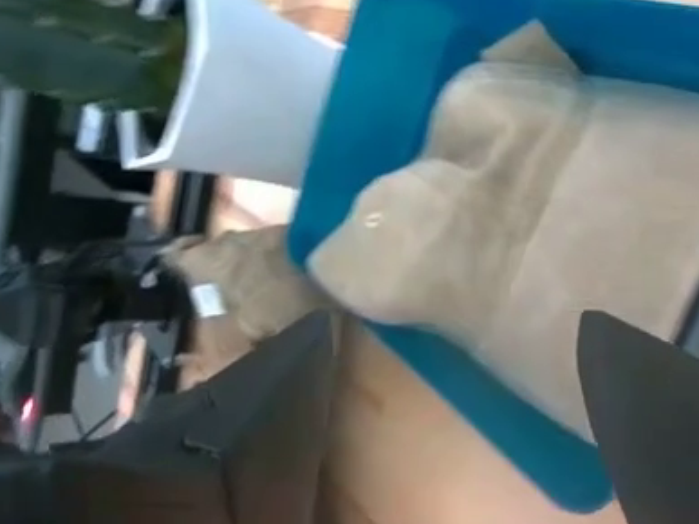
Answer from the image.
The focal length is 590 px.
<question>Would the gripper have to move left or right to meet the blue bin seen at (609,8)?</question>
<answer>right</answer>
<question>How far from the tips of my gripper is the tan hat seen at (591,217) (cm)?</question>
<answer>12.3</answer>
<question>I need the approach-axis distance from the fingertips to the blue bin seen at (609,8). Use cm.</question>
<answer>14.9</answer>
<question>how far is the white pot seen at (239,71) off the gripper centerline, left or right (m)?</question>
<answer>left 0.112</answer>
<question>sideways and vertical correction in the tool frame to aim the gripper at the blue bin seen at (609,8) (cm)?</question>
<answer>right 6.9 / up 6.0</answer>
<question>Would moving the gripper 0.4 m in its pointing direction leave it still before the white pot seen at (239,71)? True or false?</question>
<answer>false</answer>
